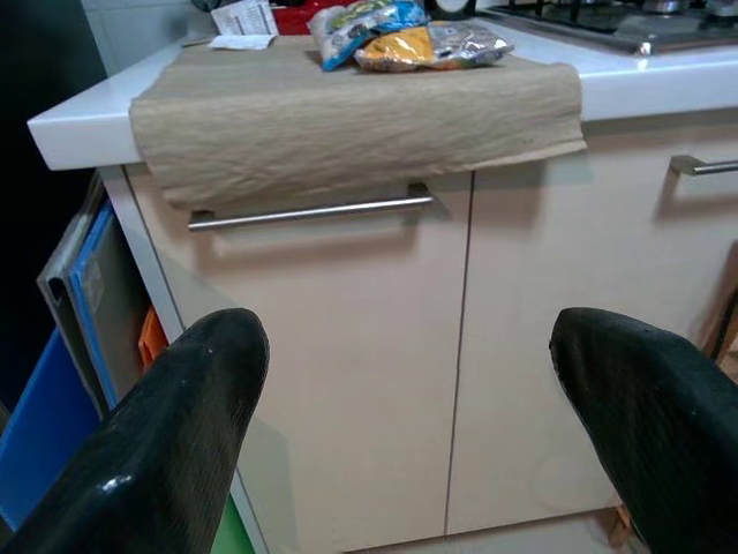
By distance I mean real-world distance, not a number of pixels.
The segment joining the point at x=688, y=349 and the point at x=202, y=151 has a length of 13 inches.
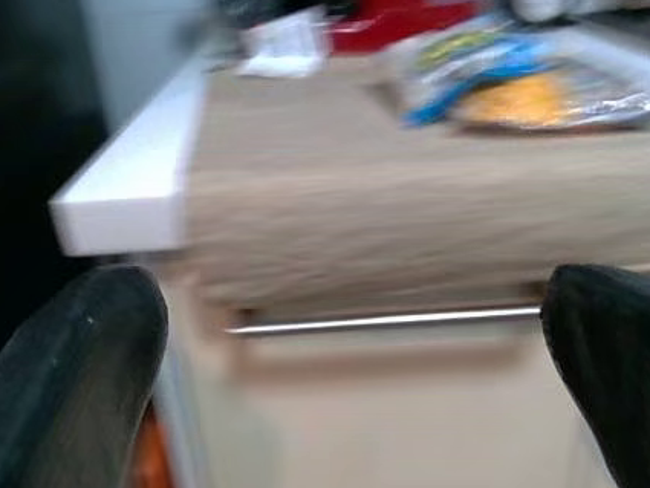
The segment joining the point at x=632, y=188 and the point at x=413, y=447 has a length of 9 inches.
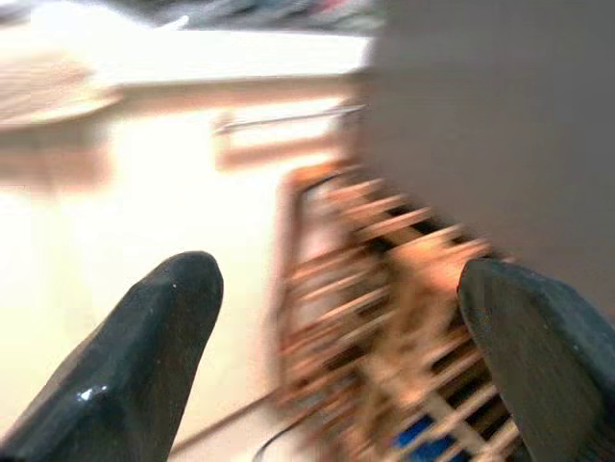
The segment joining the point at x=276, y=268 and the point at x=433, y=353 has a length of 11 inches.
